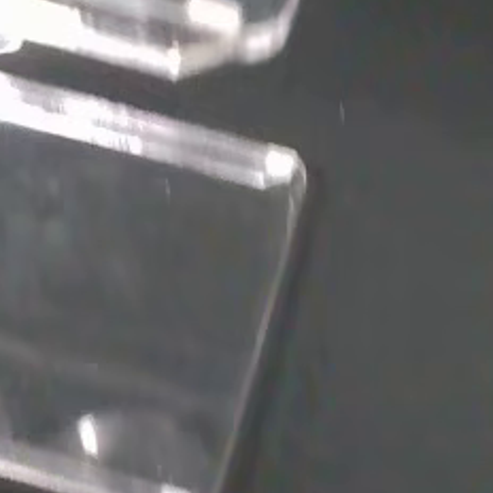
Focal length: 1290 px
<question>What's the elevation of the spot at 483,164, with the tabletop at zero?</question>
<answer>Relative to the tabletop, the height of the spot at 483,164 is 0.000 m.</answer>
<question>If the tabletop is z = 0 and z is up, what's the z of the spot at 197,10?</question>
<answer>The spot at 197,10 is 0.178 m above the tabletop.</answer>
